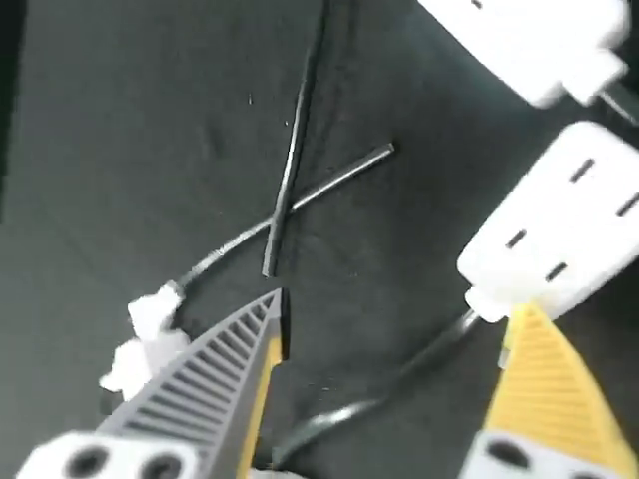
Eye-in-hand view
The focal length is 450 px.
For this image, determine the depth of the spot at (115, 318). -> ~28.2 centimetres
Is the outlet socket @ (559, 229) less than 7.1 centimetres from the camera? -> No
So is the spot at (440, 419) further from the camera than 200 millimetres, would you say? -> No
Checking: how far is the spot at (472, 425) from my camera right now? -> ~14.6 centimetres
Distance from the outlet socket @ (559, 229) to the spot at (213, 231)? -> ~15.4 centimetres
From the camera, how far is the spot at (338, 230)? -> ~17.4 centimetres
